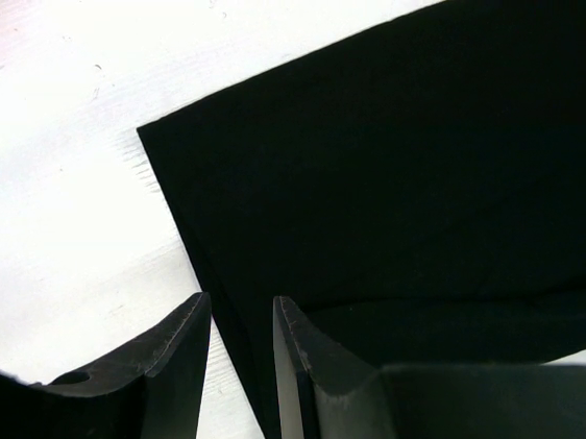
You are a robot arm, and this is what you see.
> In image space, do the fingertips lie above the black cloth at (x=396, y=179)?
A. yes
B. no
B. no
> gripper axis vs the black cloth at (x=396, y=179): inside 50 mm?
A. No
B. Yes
A. No
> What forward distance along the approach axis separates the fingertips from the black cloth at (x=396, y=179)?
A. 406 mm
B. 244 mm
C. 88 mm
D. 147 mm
D. 147 mm
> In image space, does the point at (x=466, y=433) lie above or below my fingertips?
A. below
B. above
A. below
